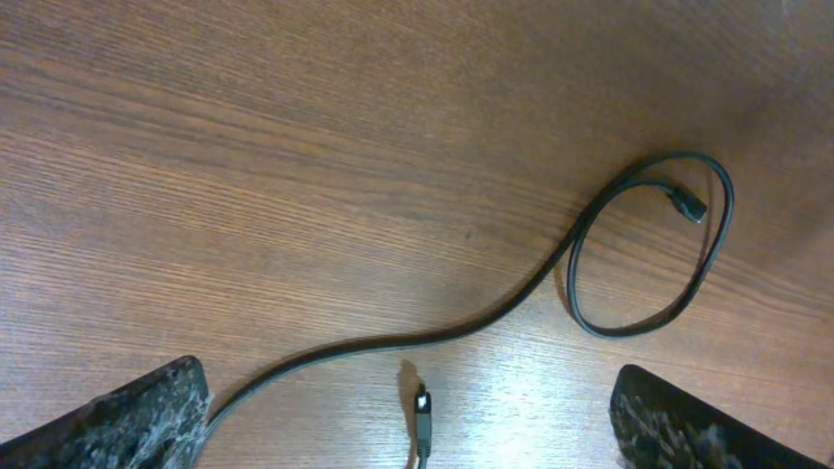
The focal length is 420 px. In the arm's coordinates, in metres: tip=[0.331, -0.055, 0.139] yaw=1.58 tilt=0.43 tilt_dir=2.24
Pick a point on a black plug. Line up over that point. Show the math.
Black plug: pixel (687, 202)
Where the gripper would land: (323, 243)
Offset right in the picture ≈ 0.273 m
Offset up in the picture ≈ 0.014 m
Picture right, in the arm's axes = (cos(yaw), sin(yaw)) = (cos(1.58), sin(1.58)) = (-0.009, 1.000)
Picture up, in the arm's axes = (-sin(yaw), cos(yaw)) = (-1.000, -0.009)
Move = offset right × picture right + offset up × picture up = 0.273 × (-0.009, 1.000) + 0.014 × (-1.000, -0.009) = (-0.016, 0.273) m
New position = tip + move = (0.331, -0.055) + (-0.016, 0.273) = (0.315, 0.218) m
Length of the move = √((-0.016)² + 0.273²) = 0.273 m
Lined up before moving (within 0.02 m)? 0.273 ≥ 0.02, so no
